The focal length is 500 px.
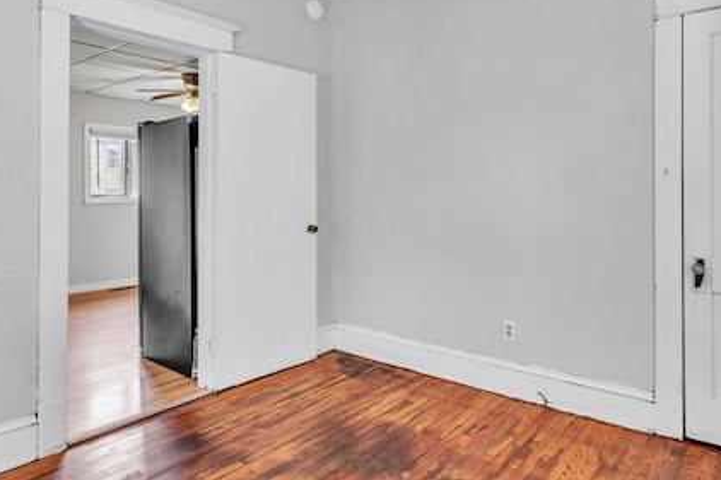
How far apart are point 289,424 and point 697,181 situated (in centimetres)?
246

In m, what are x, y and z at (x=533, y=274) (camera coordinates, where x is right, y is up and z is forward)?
(1.04, -0.20, 2.96)

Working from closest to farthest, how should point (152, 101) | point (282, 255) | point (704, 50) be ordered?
point (704, 50), point (282, 255), point (152, 101)

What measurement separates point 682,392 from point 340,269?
2398 millimetres

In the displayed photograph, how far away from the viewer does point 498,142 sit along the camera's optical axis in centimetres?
304

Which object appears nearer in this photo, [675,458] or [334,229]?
[675,458]

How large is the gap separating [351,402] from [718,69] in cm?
267

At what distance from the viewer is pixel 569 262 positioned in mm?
2805

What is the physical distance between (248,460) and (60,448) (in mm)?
924

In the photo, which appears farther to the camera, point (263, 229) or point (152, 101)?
point (152, 101)

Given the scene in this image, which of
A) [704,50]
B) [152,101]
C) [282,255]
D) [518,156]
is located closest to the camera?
[704,50]

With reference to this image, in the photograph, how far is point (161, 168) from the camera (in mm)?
3872

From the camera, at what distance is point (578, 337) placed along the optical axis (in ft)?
9.24

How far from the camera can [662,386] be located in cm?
254

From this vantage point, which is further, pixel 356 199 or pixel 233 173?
pixel 356 199

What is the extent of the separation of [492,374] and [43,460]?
93.6 inches

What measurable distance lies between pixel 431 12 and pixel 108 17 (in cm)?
195

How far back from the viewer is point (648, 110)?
246 centimetres

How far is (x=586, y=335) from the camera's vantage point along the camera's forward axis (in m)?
2.78

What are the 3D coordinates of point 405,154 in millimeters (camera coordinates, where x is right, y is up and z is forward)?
(329, 615, 3527)

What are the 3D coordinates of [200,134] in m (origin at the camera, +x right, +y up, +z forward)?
(-1.01, 0.69, 3.27)

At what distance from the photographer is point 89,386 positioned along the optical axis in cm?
349

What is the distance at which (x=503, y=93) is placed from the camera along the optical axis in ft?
9.79
